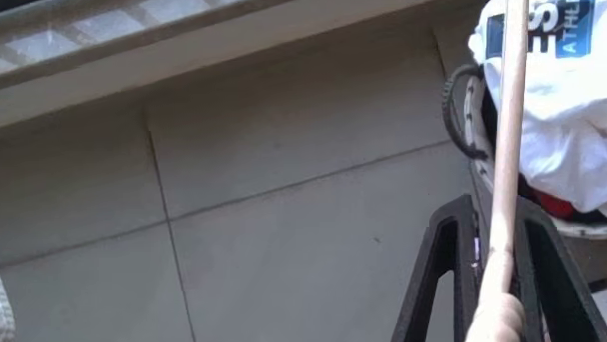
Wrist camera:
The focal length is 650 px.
The photo places the spot at x=21, y=314 at a depth of 1.3 m.
The estimated depth of the spot at x=185, y=272 from the camera is 1.3 m.
Measured from the camera, the spot at x=130, y=304 is 1.3 m away.
Measured from the camera, the spot at x=198, y=317 is 1.2 m away.
The range from the camera to the spot at x=362, y=319 is 1.2 m.
Seen from the camera, the spot at x=379, y=140 lies at a depth of 1.2 m.
The range from the camera to the spot at x=163, y=189 is 1.3 m.
